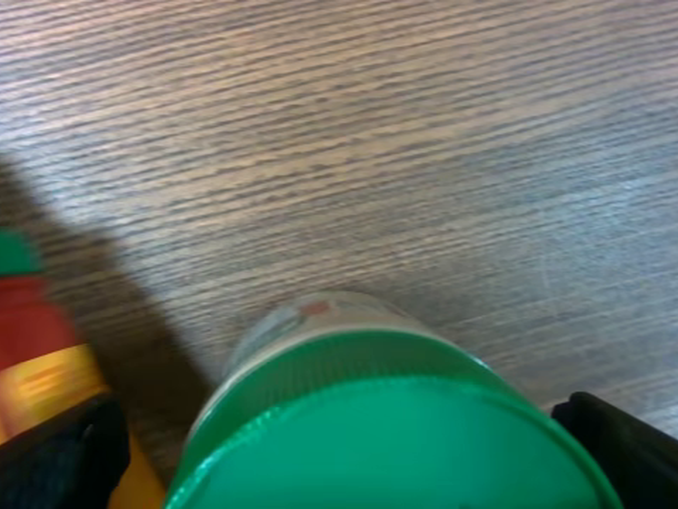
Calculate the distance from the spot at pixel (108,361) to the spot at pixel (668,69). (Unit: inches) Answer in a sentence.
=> A string stretched from the spot at pixel (108,361) to the spot at pixel (668,69) would measure 7.8 in.
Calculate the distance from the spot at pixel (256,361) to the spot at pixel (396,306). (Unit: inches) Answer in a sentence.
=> A string stretched from the spot at pixel (256,361) to the spot at pixel (396,306) would measure 2.6 in.
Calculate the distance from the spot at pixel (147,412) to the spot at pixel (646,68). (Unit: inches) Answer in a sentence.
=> A string stretched from the spot at pixel (147,412) to the spot at pixel (646,68) would measure 7.4 in.
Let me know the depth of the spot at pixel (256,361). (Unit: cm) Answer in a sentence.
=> Seen from the camera, the spot at pixel (256,361) lies at a depth of 8.2 cm.
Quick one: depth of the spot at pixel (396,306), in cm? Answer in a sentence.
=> The distance from the camera to the spot at pixel (396,306) is 14.1 cm.
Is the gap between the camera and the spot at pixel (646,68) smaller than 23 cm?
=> yes
